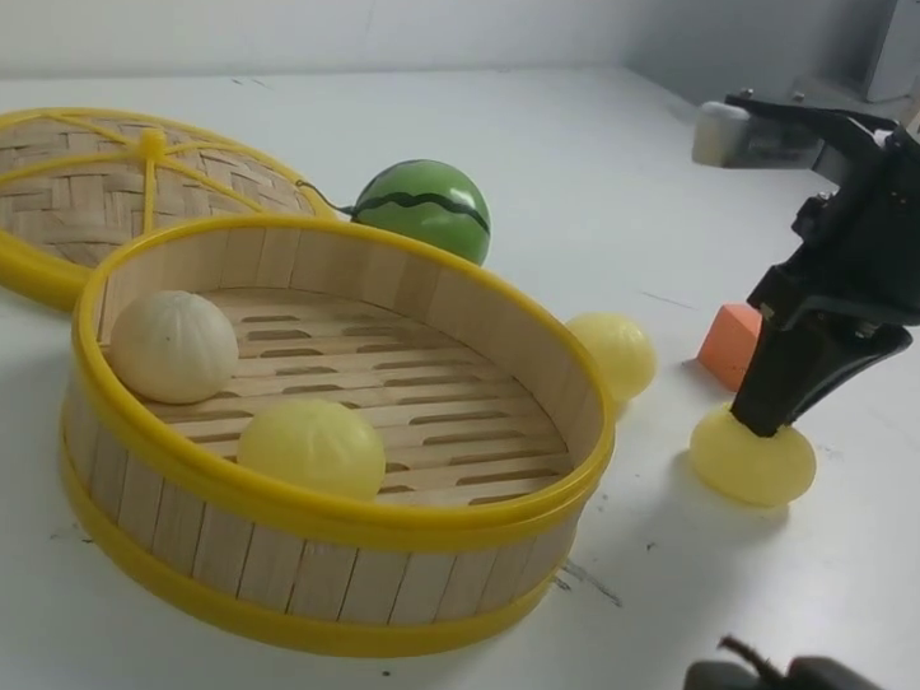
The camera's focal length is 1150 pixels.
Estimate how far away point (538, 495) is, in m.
0.397
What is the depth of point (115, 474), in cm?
40.7
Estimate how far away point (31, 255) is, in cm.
54.7
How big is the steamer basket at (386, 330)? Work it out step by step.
Physical size ≈ 19.1 cm
Opposite edges: (72, 373), (586, 502)
Size in pixels = √((586 - 72)² + (502 - 373)²) = 530 px
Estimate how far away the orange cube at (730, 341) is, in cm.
61.9
